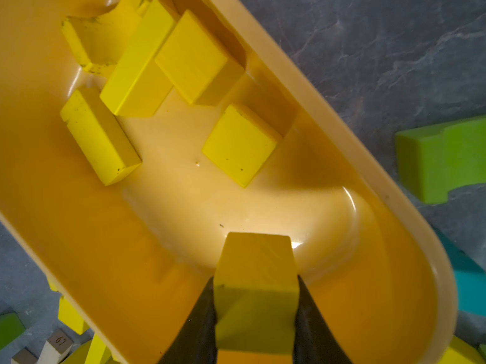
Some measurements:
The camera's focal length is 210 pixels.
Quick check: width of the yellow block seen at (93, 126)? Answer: 1.3 in
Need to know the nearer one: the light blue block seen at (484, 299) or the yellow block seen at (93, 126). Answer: the light blue block
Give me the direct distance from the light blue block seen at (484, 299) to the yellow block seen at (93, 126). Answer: 9.1 in
